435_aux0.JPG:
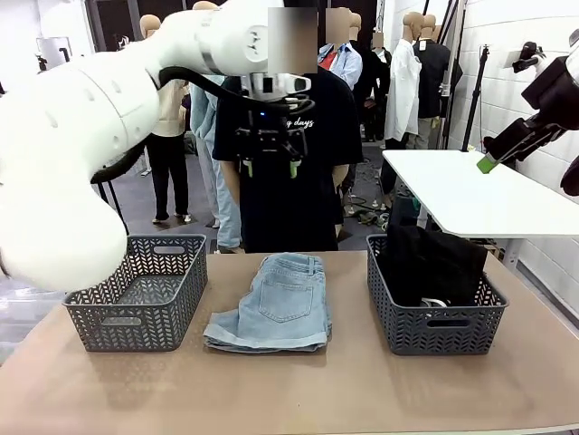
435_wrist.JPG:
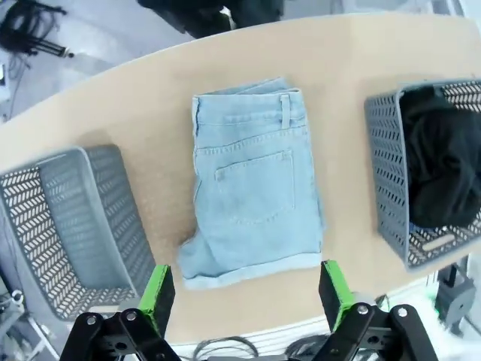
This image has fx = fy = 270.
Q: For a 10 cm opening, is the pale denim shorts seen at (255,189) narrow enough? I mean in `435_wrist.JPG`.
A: No
